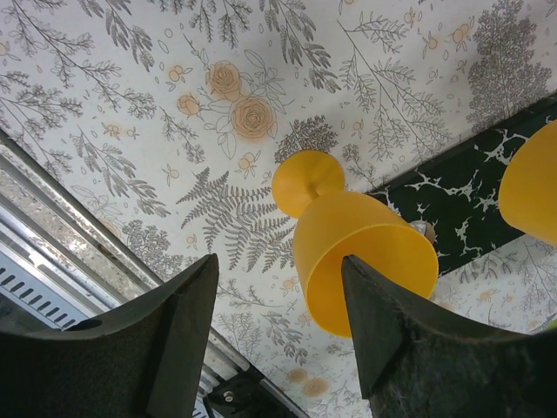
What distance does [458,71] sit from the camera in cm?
31.9

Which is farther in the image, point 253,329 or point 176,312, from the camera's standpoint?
point 253,329

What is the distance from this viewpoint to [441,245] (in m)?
0.381

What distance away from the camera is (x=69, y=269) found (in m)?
0.351

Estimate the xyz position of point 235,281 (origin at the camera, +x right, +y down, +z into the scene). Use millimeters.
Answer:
(-52, 78, 387)

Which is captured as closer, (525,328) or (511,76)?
(511,76)

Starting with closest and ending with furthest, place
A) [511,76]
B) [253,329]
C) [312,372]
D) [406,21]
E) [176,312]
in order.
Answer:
1. [176,312]
2. [406,21]
3. [511,76]
4. [253,329]
5. [312,372]

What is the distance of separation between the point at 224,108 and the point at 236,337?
276mm

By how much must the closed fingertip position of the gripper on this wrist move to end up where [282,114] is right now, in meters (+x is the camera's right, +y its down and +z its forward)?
(0.001, -0.109, 0.164)

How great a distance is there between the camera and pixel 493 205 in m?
0.368

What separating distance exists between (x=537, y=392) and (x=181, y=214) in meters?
0.330

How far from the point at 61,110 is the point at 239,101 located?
5.93 inches

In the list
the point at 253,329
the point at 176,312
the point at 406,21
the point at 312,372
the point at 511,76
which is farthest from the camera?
the point at 312,372

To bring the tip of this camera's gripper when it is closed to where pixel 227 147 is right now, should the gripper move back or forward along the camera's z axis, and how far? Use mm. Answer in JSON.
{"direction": "forward", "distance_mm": 170}

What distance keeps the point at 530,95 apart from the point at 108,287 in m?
0.484

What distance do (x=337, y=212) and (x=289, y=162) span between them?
5.22 inches

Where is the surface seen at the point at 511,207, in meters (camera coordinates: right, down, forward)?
(0.152, -0.003, 0.223)

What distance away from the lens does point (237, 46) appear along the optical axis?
0.283 metres

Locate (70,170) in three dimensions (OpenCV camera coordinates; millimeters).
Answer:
(-192, -39, 308)

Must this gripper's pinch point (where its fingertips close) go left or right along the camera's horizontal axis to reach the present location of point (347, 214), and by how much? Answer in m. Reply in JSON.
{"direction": "right", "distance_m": 0.040}

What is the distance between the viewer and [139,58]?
27.7cm

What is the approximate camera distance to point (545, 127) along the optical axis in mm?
209

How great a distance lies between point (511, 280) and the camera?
45.1 cm

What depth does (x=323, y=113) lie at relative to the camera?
318mm

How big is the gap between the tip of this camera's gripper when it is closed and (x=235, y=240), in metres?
0.221

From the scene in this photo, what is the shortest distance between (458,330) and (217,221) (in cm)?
30.5

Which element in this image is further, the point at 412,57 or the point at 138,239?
the point at 138,239
